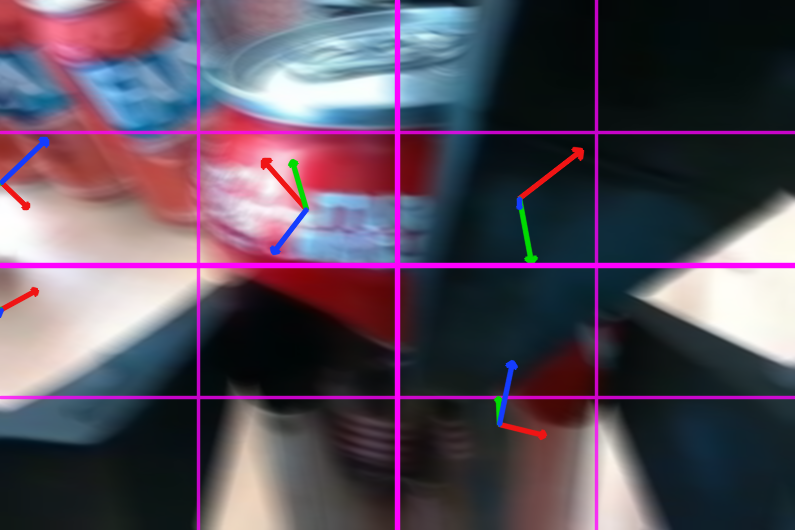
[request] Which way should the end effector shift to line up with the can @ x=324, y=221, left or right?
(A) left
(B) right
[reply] (A)
